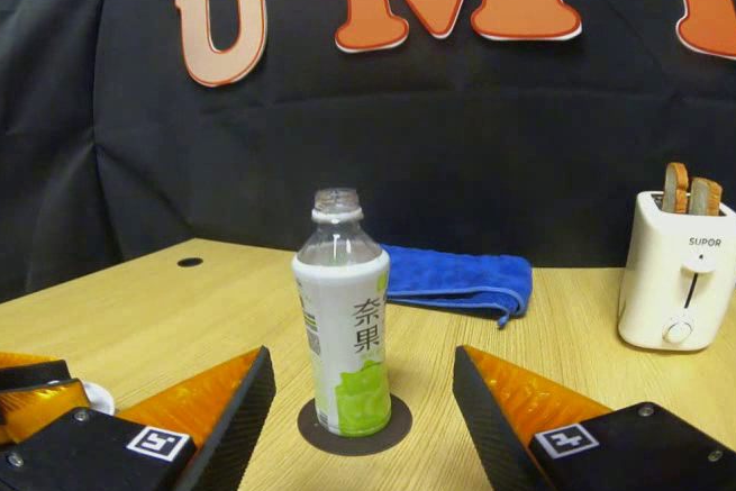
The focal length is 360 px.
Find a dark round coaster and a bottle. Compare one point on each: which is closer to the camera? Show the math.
Dark round coaster: pixel (348, 446), depth: about 21.1 cm
Bottle: pixel (343, 261), depth: about 19.0 cm
Comparison: 19.0 < 21.1
Closer: bottle
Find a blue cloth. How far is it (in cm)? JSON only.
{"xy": [438, 278], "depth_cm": 45.6}
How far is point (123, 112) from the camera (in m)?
0.84
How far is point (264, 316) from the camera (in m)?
0.44
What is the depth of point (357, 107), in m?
0.54
